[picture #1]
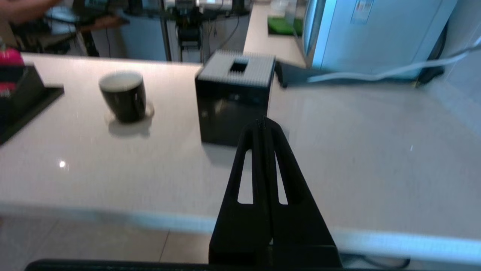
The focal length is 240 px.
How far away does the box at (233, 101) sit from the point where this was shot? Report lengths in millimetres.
Close to 426mm.
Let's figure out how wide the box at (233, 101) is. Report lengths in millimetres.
About 129mm.
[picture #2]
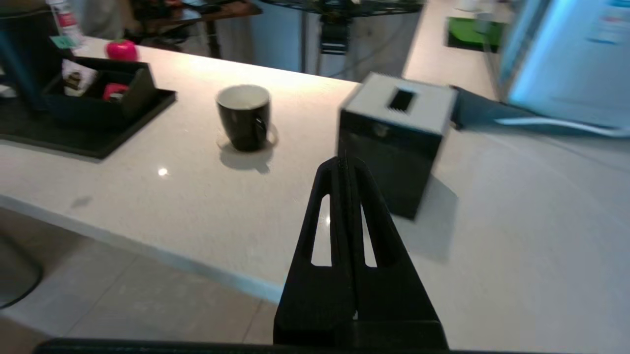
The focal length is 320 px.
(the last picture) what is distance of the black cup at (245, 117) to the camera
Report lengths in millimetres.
Around 509mm.
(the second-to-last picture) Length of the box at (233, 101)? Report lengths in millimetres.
Approximately 187mm.
